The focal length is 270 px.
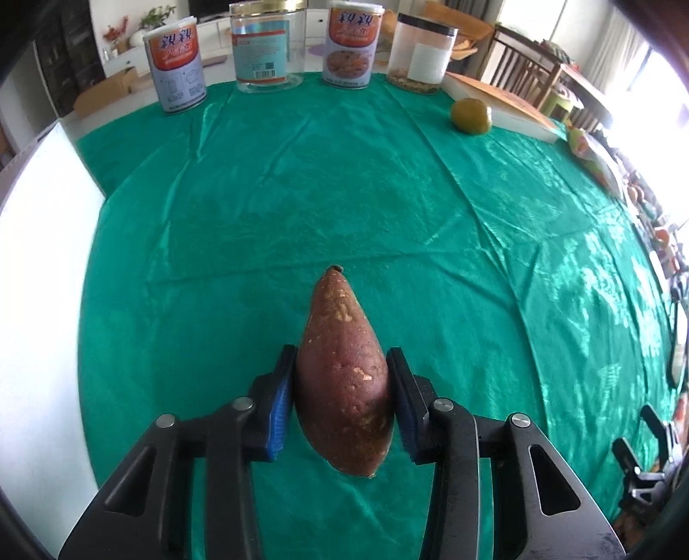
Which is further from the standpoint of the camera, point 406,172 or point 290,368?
point 406,172

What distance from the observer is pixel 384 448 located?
0.082m

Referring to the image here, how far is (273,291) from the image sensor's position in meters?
0.147

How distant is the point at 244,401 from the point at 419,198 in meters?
0.180

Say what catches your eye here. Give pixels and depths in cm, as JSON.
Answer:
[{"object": "bench", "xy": [301, 206], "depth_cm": 17.4}, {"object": "flat white box", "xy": [504, 107], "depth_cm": 26.7}]

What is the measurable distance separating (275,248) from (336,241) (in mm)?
38

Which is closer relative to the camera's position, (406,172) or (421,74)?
(406,172)

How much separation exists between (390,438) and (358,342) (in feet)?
0.128

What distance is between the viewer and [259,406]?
2.95 inches

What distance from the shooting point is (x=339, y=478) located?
0.109 metres

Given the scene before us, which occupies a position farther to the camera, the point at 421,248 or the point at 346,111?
the point at 346,111

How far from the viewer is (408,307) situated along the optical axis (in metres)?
0.152

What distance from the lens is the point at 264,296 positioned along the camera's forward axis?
14.6 cm

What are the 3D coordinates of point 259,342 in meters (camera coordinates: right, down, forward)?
(-0.043, 0.030, 0.134)

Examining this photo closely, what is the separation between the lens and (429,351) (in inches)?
5.58

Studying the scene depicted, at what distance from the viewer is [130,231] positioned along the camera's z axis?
0.153 meters

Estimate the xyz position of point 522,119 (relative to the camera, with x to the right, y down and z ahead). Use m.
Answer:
(0.271, -0.249, 0.269)

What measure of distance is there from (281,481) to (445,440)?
0.092m
